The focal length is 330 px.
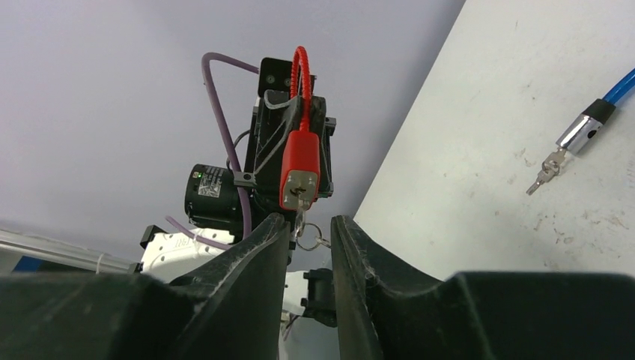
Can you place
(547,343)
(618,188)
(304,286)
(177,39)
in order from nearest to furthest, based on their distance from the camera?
(547,343), (618,188), (304,286), (177,39)

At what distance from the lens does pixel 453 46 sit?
2.209ft

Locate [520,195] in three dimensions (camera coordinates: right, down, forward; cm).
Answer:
(26.7, 2.1, 42.1)

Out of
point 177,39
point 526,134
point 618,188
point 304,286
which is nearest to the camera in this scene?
point 618,188

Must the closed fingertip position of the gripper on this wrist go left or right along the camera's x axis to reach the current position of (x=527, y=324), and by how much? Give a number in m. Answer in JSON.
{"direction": "right", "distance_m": 0.024}

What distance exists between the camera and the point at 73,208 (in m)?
0.73

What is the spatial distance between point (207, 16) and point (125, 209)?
0.47 metres

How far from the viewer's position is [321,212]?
860 mm

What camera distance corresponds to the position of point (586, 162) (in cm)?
35.7

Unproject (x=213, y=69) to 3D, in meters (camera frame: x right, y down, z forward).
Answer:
(-0.213, -0.231, 0.680)

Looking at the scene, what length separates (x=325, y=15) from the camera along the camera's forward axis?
0.68m

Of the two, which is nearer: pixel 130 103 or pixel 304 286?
pixel 304 286

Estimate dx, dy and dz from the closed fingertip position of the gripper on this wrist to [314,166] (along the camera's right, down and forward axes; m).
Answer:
(0.003, -0.024, 0.013)

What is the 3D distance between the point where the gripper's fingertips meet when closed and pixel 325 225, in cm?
73.5

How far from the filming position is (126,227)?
0.78m

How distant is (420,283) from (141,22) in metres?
0.74

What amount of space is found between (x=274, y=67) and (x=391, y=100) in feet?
1.69

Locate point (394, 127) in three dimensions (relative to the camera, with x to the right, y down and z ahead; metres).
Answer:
(0.195, -0.129, 0.802)

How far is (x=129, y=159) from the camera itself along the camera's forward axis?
717mm

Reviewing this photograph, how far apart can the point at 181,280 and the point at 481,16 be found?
2.393 ft

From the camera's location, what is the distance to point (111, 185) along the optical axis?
73.2cm

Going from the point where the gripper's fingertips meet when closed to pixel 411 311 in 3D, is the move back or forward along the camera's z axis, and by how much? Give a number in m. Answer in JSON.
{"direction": "back", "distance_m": 0.102}

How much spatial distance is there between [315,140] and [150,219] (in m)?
0.73

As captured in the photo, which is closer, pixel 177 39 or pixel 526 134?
pixel 526 134

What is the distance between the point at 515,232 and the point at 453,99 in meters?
0.30

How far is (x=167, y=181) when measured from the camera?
751 mm

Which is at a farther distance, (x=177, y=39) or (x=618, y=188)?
(x=177, y=39)
